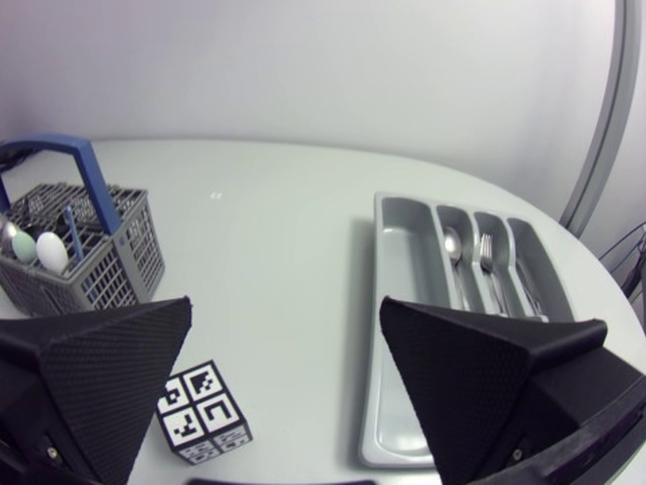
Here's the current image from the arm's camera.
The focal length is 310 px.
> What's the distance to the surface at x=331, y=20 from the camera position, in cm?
54 centimeters
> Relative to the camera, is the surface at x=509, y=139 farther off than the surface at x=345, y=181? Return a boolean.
true
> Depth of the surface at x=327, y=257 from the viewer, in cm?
41 centimeters
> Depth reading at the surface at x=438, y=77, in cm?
61 centimeters
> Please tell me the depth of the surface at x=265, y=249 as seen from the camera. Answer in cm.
42 centimeters
